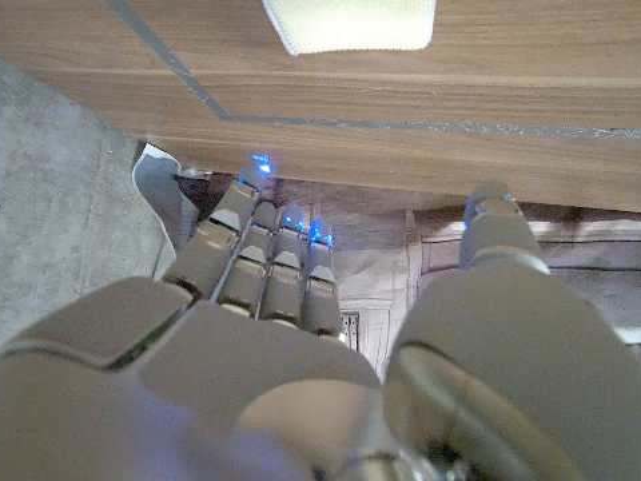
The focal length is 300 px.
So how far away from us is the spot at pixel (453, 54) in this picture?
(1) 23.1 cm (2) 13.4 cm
1
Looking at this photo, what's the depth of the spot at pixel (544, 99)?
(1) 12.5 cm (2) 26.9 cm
2
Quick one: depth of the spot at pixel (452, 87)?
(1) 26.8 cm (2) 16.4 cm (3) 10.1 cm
1
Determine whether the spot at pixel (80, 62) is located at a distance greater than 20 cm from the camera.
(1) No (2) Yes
2
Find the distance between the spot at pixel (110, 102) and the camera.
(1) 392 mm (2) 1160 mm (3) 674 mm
1
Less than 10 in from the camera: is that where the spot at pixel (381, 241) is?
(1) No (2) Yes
1
